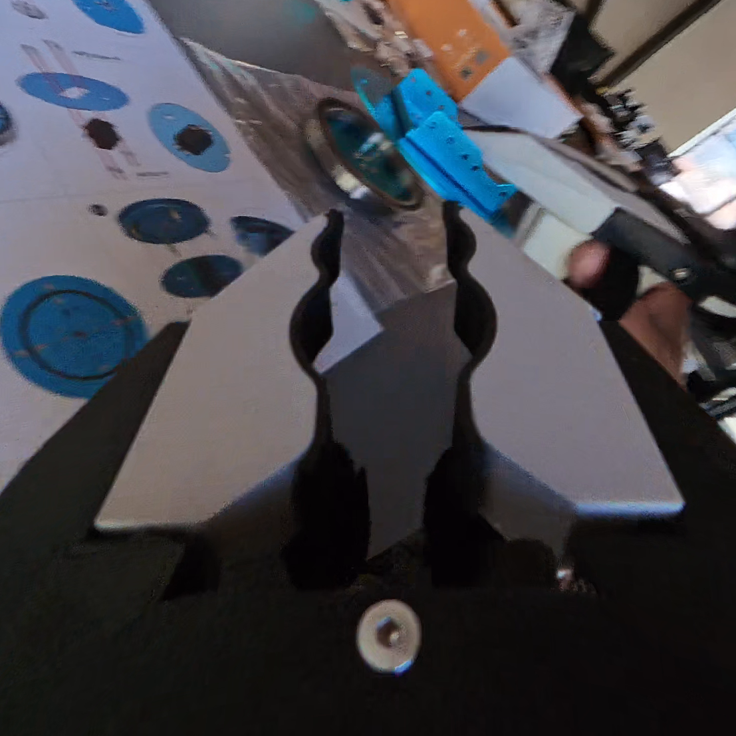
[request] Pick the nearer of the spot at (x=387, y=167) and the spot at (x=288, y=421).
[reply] The spot at (x=288, y=421).
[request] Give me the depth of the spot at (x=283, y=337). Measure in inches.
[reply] 3.6 in.
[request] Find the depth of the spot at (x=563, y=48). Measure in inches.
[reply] 85.3 in.
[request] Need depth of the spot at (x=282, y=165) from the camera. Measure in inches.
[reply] 10.8 in.
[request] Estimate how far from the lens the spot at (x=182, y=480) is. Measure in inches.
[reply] 2.9 in.
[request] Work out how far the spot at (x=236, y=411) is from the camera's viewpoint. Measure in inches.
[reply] 3.2 in.
